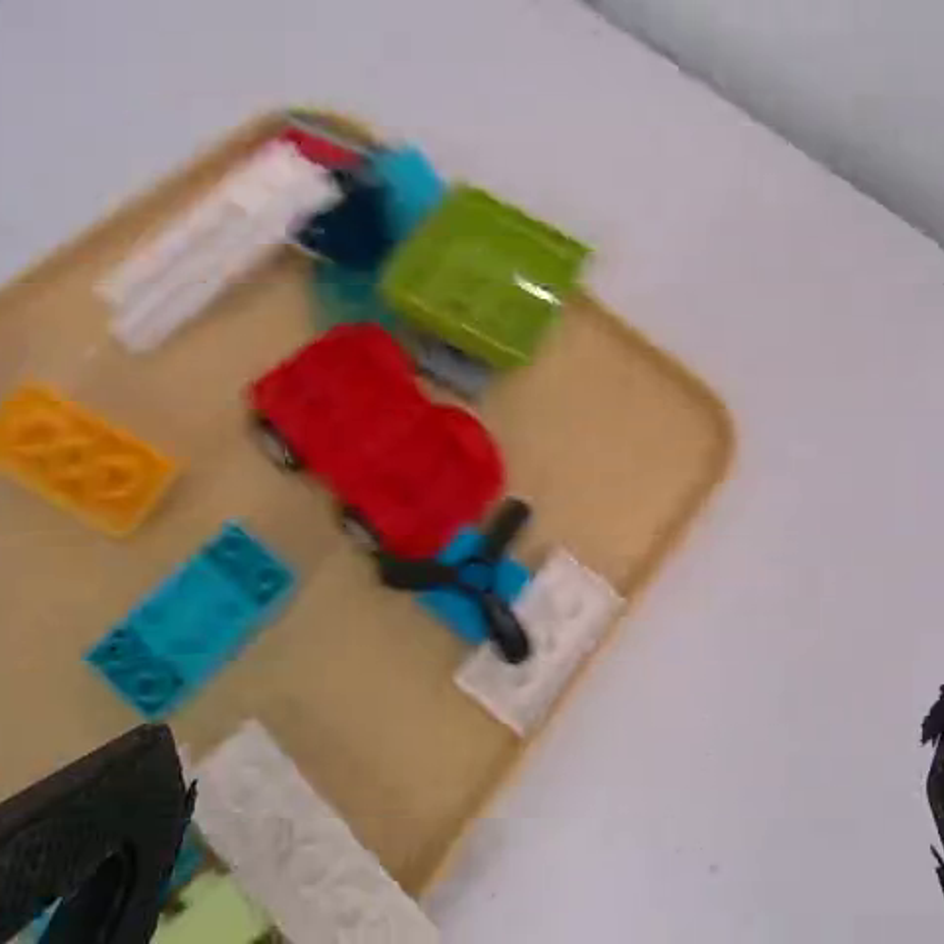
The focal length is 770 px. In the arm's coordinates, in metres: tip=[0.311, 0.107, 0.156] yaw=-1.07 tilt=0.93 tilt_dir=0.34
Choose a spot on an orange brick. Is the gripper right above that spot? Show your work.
Orange brick: pixel (75, 459)
Spot straight below the gripper: (444, 821)
Gap right in the picture ≈ -0.136 m
Gap up in the picture ≈ 0.113 m
Picture right, in the arm's axes = (cos(yaw), sin(yaw)) = (cos(-1.07), sin(-1.07)) = (0.480, -0.877)
Picture up, in the arm's axes = (-sin(yaw), cos(yaw)) = (0.877, 0.480)
Move = gap right * picture right + gap up * picture up = -0.136 * (0.480, -0.877) + 0.113 * (0.877, 0.480) = (0.034, 0.174) m
New position = tip + move = (0.311, 0.107) + (0.034, 0.174) = (0.345, 0.281) m
Distance to move = sqrt(0.034^2 + 0.174^2) = 0.177 m
Lined up (within 0.02 m)? 0.177 >= 0.02, so no
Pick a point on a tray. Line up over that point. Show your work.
Tray: pixel (596, 404)
Spot straight below the gripper: (444, 821)
Gap right in the picture ≈ 0.056 m
Gap up in the picture ≈ 0.169 m
Picture right, in the arm's axes = (cos(yaw), sin(yaw)) = (cos(-1.07), sin(-1.07)) = (0.480, -0.877)
Picture up, in the arm's axes = (-sin(yaw), cos(yaw)) = (0.877, 0.480)
Move = gap right * picture right + gap up * picture up = 0.056 * (0.480, -0.877) + 0.169 * (0.877, 0.480) = (0.175, 0.032) m
New position = tip + move = (0.311, 0.107) + (0.175, 0.032) = (0.486, 0.139) m
Distance to move = sqrt(0.175^2 + 0.032^2) = 0.178 m
Already lined up (within 0.02 m)? 0.178 >= 0.02, so no
